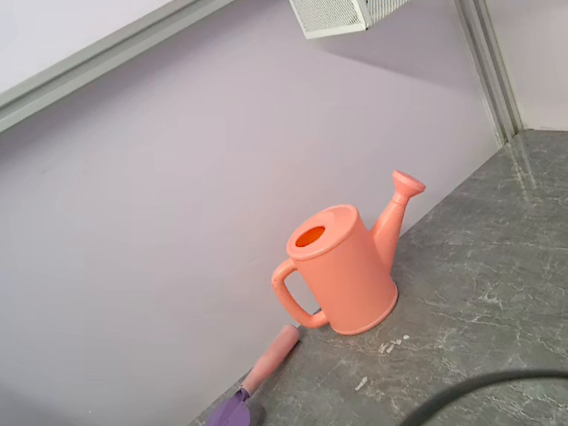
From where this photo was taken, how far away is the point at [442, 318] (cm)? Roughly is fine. 53 cm
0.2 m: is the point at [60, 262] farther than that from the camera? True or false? true
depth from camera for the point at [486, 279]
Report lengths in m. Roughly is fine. 0.54 m
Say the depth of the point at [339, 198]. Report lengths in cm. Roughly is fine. 72 cm
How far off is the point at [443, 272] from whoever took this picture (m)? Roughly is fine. 0.59 m
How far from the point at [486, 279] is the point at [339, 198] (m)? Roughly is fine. 0.25 m
